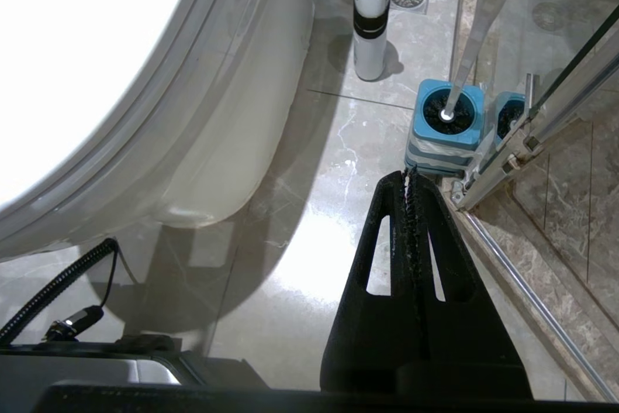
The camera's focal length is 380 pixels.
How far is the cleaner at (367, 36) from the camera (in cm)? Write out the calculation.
Physical size: about 5.2 cm
Opposite edges: (353, 36), (386, 36)
Apparent size = 386 - 353 = 33 px
Distance from the camera = focal length * physical size / apparent size = 380 * 5.2 / 33 = 59.9 cm
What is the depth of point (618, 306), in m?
0.588
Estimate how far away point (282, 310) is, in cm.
60.6
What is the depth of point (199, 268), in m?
0.625
